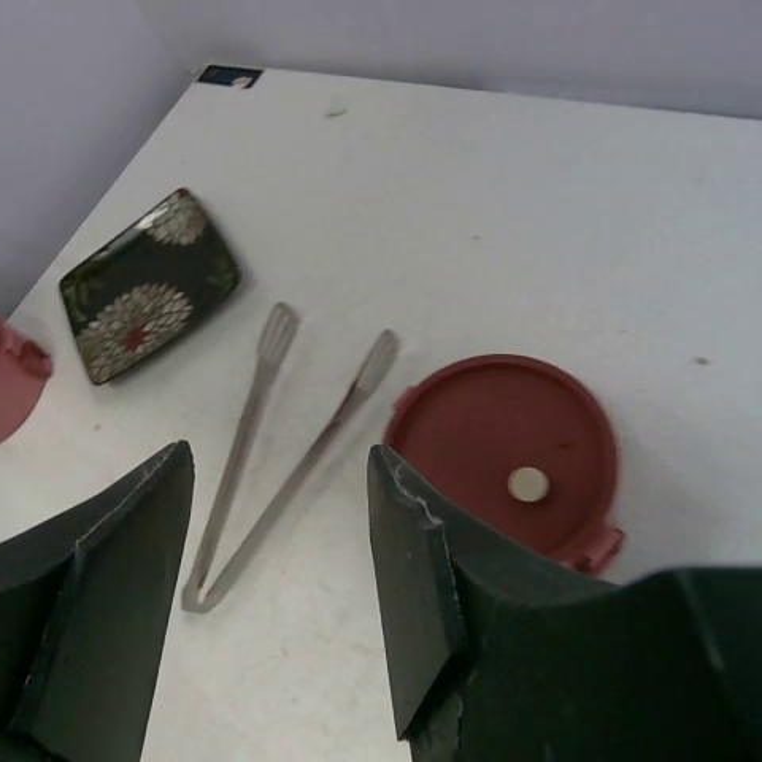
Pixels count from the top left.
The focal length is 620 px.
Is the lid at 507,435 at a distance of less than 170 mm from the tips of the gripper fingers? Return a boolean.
False
